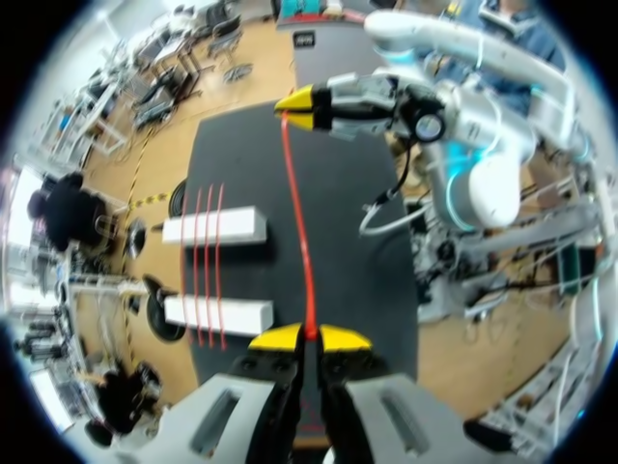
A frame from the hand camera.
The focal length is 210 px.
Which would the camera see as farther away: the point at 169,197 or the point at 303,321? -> point at 169,197
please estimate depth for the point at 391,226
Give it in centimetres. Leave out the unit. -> 50
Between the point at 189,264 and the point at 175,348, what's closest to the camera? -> point at 189,264
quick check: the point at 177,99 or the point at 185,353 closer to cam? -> point at 185,353
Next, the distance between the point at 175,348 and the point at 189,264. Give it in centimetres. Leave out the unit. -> 131
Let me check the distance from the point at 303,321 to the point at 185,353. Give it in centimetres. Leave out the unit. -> 140
